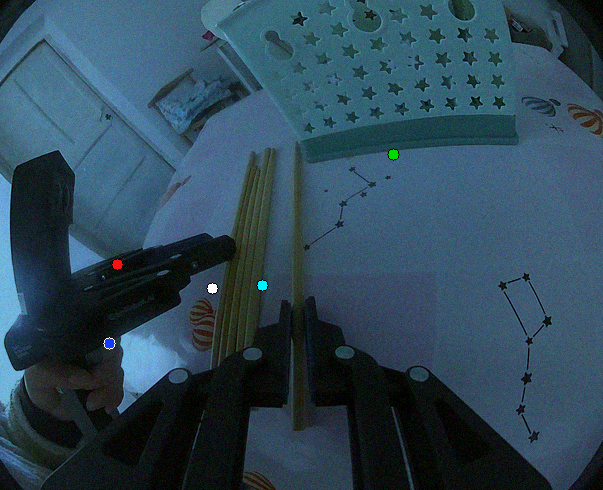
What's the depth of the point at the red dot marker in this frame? 143 millimetres
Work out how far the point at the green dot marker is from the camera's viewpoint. 176 millimetres
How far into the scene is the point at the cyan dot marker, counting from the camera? 160 millimetres
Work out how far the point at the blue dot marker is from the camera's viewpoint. 107 millimetres
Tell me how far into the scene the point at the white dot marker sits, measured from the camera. 189 millimetres
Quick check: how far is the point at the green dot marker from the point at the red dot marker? 234 millimetres
